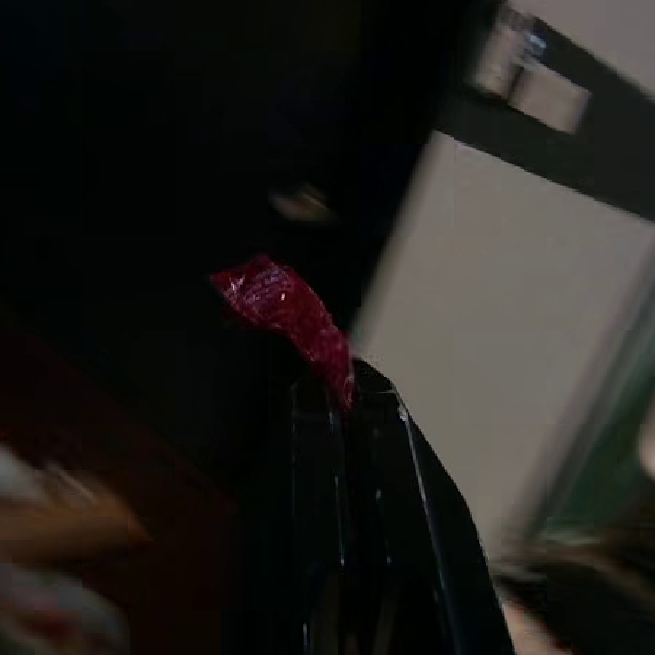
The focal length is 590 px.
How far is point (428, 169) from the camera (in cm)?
94.1
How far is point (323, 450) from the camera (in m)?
0.08
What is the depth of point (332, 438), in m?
0.08
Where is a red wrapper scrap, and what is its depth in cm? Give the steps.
Pixel: (288, 316)
Opposite edges: (237, 267), (353, 371)
Size in the image = √((353 - 237)² + (371 - 267)²) = 156 px
Actual size ≈ 2.6 cm
Depth = focal length · actual size / size in the image = 590 · 2.6 / 156 = 9.8 cm
